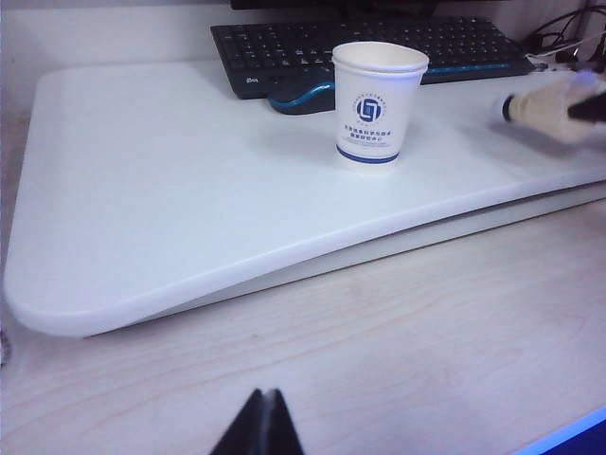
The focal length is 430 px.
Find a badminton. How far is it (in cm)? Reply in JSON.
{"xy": [548, 100], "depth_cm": 38.7}
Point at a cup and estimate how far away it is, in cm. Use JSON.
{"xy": [378, 106], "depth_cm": 32.0}
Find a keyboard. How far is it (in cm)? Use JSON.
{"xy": [285, 43], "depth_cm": 53.5}
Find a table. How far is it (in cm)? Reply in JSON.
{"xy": [171, 199], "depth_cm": 30.8}
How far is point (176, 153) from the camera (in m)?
0.366
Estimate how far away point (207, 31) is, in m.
0.587
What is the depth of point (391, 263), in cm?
35.0
